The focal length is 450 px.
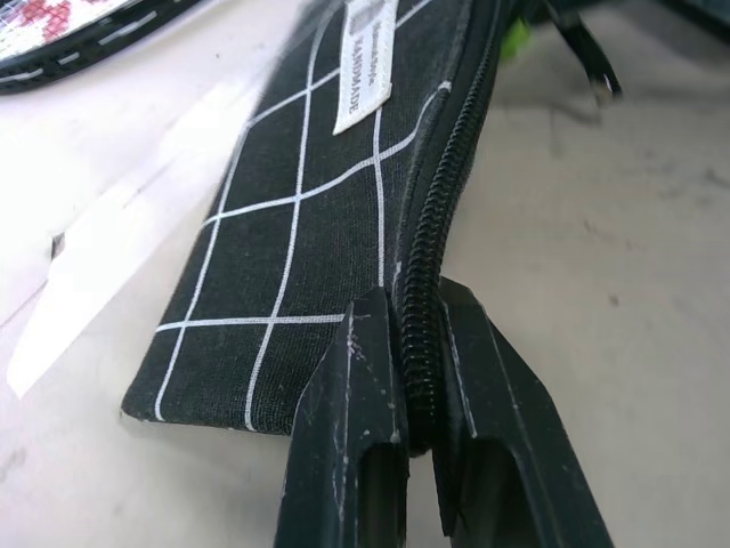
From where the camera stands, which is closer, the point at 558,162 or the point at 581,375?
the point at 581,375

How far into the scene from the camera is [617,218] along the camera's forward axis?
0.134m

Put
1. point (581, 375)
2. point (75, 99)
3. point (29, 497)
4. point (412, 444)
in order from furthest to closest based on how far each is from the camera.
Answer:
point (75, 99) > point (29, 497) > point (581, 375) > point (412, 444)

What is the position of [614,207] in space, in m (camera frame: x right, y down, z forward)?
(0.076, -0.021, 0.136)

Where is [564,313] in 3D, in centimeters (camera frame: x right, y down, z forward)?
(5.4, 1.0, 12.2)

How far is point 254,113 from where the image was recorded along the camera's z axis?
0.211m

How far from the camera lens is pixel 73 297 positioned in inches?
7.10

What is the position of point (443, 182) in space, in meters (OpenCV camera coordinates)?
(0.014, -0.016, 0.079)

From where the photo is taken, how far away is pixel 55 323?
0.175 meters

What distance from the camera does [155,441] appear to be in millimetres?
133

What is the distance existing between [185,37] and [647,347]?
312 millimetres

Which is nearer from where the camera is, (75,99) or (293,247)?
(293,247)

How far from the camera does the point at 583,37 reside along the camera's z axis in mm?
163

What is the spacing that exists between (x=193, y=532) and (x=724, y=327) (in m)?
0.144

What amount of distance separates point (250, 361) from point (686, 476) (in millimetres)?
108

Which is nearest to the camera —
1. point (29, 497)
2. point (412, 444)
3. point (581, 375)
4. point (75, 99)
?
point (412, 444)

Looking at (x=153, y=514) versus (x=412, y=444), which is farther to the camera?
(x=153, y=514)

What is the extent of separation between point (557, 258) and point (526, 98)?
0.243ft

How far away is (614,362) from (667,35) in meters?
0.138

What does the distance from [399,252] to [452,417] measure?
0.092 feet

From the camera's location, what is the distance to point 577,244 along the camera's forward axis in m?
0.132

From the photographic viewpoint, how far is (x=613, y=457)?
100 millimetres

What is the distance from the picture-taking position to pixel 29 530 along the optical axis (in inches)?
5.05
